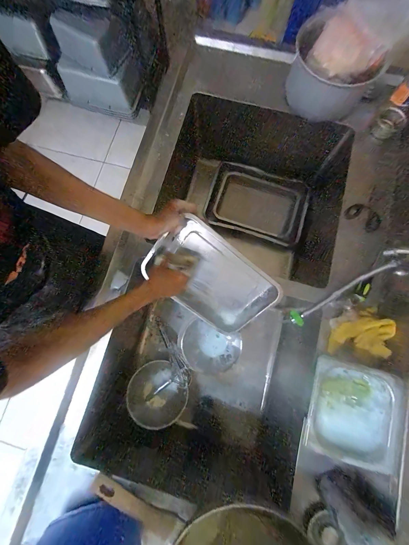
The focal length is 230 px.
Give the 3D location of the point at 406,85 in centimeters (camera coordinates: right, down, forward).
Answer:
(54.0, -50.0, 60.5)

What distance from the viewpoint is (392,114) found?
2.122 ft

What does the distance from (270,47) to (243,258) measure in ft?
2.22

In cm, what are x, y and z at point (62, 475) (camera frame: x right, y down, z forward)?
(-31.9, 45.5, 50.6)

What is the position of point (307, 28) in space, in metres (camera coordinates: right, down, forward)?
(0.263, -0.621, 0.575)

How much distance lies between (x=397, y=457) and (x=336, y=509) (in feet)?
0.50

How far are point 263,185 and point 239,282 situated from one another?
1.804 ft

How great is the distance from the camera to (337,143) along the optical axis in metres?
0.73

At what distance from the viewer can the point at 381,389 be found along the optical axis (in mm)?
453

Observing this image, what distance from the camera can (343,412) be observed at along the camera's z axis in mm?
456

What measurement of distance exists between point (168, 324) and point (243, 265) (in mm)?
414

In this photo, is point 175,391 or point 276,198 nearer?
point 175,391

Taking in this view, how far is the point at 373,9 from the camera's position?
52.6 cm

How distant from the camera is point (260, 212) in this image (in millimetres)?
996

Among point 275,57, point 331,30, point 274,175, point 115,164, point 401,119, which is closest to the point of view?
point 331,30

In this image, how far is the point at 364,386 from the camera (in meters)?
0.46

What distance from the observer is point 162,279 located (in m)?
0.51

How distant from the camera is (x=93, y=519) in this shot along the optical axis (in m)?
0.48

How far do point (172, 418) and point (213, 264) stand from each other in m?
0.54

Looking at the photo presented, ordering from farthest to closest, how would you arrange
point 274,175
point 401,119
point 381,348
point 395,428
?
point 274,175, point 401,119, point 381,348, point 395,428

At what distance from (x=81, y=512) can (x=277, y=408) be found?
0.59 m

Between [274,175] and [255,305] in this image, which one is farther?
[274,175]

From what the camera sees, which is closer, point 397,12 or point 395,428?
point 395,428
